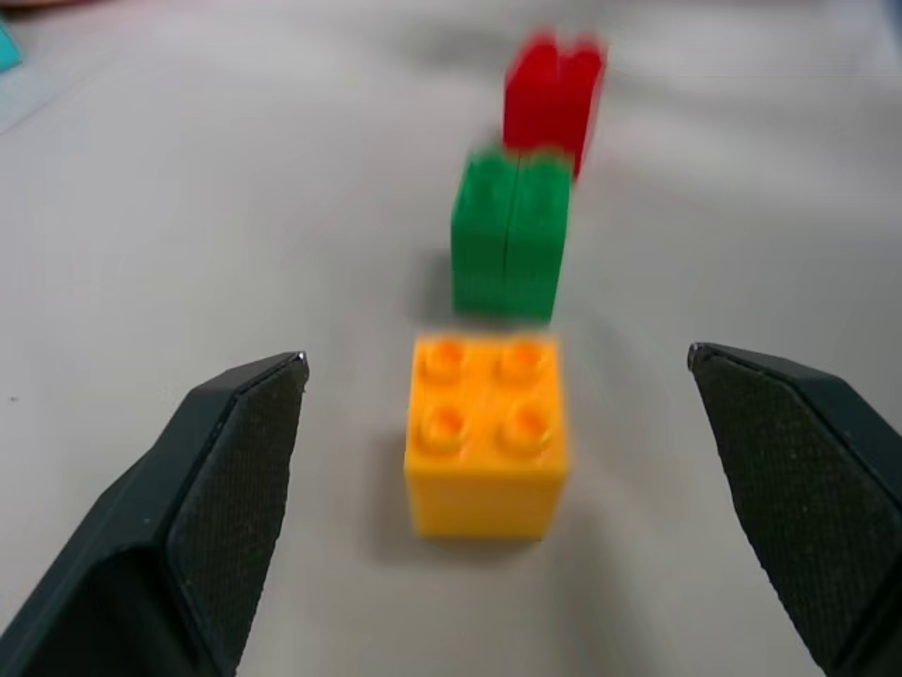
the small studded yellow-orange plastic cube located at (486, 459) width, estimated ... 0.030 m.
point-to-point distance the red cube located at (553, 88)–the small studded yellow-orange plastic cube located at (486, 459) ... 0.135 m.
the small studded yellow-orange plastic cube located at (486, 459) maximum length ... 0.044 m.
distance from camera to the red cube located at (553, 88) ... 0.183 m.
the small studded yellow-orange plastic cube located at (486, 459) z-depth ... 0.103 m.
